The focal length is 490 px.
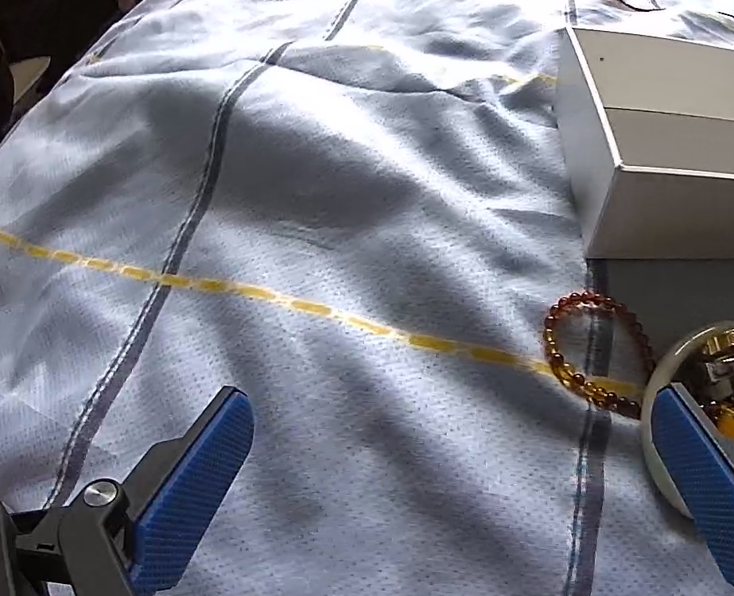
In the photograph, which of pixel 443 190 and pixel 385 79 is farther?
pixel 385 79

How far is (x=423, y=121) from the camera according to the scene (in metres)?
0.20

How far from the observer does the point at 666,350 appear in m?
0.14

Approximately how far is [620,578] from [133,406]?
16.1 centimetres

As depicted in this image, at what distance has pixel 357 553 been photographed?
0.12m

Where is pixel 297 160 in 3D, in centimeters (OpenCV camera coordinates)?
(-2.8, -5.3, 18.7)

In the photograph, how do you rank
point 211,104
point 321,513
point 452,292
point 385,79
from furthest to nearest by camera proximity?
point 385,79
point 211,104
point 452,292
point 321,513

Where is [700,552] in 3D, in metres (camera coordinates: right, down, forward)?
(0.093, 0.080, 0.106)

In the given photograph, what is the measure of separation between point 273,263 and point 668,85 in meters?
0.20

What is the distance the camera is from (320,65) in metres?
0.23

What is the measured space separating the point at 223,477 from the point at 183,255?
0.11 metres

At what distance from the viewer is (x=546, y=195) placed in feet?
0.60

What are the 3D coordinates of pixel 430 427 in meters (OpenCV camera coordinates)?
(0.018, 0.038, 0.139)

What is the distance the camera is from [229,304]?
17.0cm

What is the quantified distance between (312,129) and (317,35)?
14.0 cm

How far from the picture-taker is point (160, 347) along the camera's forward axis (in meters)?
0.17

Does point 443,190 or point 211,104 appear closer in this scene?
point 443,190

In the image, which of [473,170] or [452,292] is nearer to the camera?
[452,292]

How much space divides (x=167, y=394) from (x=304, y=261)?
6.8 centimetres

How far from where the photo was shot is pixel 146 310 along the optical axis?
6.92 inches

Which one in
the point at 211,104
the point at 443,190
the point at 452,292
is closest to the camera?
the point at 452,292

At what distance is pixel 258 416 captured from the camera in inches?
5.85

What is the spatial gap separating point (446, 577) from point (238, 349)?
0.316 ft
